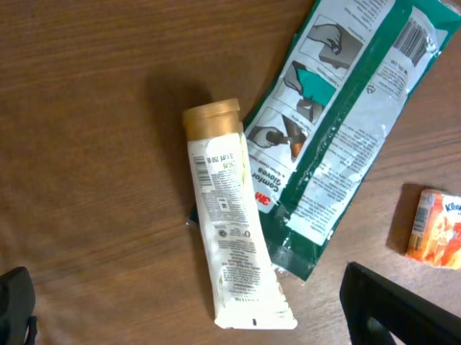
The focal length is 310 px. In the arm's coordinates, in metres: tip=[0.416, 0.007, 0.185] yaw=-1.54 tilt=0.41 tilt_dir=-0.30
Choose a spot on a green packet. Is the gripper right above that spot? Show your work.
Green packet: pixel (371, 43)
Spot straight below the gripper: (158, 193)
Gap right in the picture: about 0.195 m
Gap up in the picture: about 0.142 m
Picture right, in the arm's axes = (cos(yaw), sin(yaw)) = (cos(-1.54), sin(-1.54)) = (0.031, -1.000)
Picture up, in the arm's axes = (-sin(yaw), cos(yaw)) = (1.000, 0.031)
Move = gap right * picture right + gap up * picture up = 0.195 * (0.031, -1.000) + 0.142 * (1.000, 0.031) = (0.148, -0.191) m
Goal = tip + move = (0.416, 0.007) + (0.148, -0.191) = (0.564, -0.184) m
Distance to move = sqrt(0.148^2 + (-0.191)^2) = 0.242 m
Lined up (within 0.02 m)? 0.242 >= 0.02, so no
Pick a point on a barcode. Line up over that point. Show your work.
Barcode: pixel (413, 41)
Spot straight below the gripper: (158, 193)
Gap right in the picture: about 0.241 m
Gap up in the picture: about 0.147 m
Picture right, in the arm's axes = (cos(yaw), sin(yaw)) = (cos(-1.54), sin(-1.54)) = (0.031, -1.000)
Picture up, in the arm's axes = (-sin(yaw), cos(yaw)) = (1.000, 0.031)
Move = gap right * picture right + gap up * picture up = 0.241 * (0.031, -1.000) + 0.147 * (1.000, 0.031) = (0.154, -0.236) m
Goal = tip + move = (0.416, 0.007) + (0.154, -0.236) = (0.570, -0.229) m
Distance to move = sqrt(0.154^2 + (-0.236)^2) = 0.282 m
Lined up already (within 0.02 m)? 0.282 >= 0.02, so no
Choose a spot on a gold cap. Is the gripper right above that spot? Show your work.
Gold cap: pixel (210, 119)
Spot straight below the gripper: (158, 193)
Gap right in the picture: about 0.038 m
Gap up in the picture: about 0.064 m
Picture right, in the arm's axes = (cos(yaw), sin(yaw)) = (cos(-1.54), sin(-1.54)) = (0.031, -1.000)
Picture up, in the arm's axes = (-sin(yaw), cos(yaw)) = (1.000, 0.031)
Move = gap right * picture right + gap up * picture up = 0.038 * (0.031, -1.000) + 0.064 * (1.000, 0.031) = (0.065, -0.036) m
Goal = tip + move = (0.416, 0.007) + (0.065, -0.036) = (0.481, -0.029) m
Distance to move = sqrt(0.065^2 + (-0.036)^2) = 0.074 m
Lined up (within 0.02 m)? 0.074 >= 0.02, so no
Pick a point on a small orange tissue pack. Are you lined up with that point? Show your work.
Small orange tissue pack: pixel (448, 218)
Spot straight below the gripper: (158, 193)
Gap right in the picture: about 0.289 m
Gap up in the picture: about -0.025 m
Picture right, in the arm's axes = (cos(yaw), sin(yaw)) = (cos(-1.54), sin(-1.54)) = (0.031, -1.000)
Picture up, in the arm's axes = (-sin(yaw), cos(yaw)) = (1.000, 0.031)
Move = gap right * picture right + gap up * picture up = 0.289 * (0.031, -1.000) + (-0.025) * (1.000, 0.031) = (-0.016, -0.290) m
Goal = tip + move = (0.416, 0.007) + (-0.016, -0.290) = (0.400, -0.283) m
Distance to move = sqrt((-0.016)^2 + (-0.290)^2) = 0.290 m
Lined up (within 0.02 m)? 0.290 >= 0.02, so no
